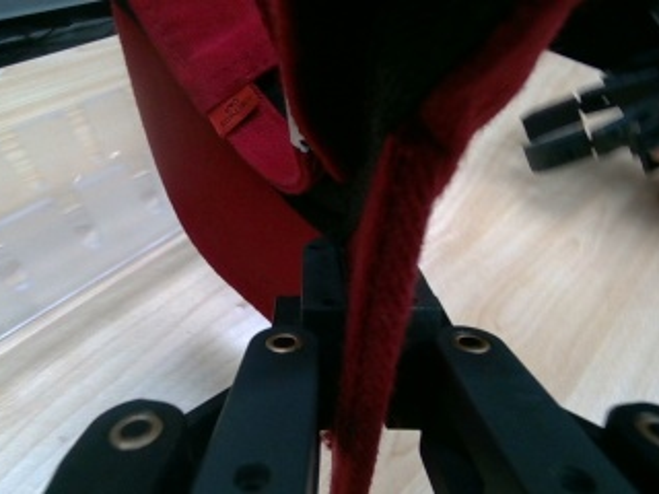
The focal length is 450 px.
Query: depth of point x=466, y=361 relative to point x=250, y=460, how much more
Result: Point x=466, y=361 is 2.1cm farther back.
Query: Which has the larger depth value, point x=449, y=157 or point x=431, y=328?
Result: Point x=431, y=328 is further away.
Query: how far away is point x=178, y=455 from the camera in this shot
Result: Depth: 5.6cm.
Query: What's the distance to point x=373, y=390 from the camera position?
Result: 7.4cm from the camera.
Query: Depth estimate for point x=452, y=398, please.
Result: Looks like 7.0cm.
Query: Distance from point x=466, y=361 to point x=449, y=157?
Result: Best guess: 3.3cm.
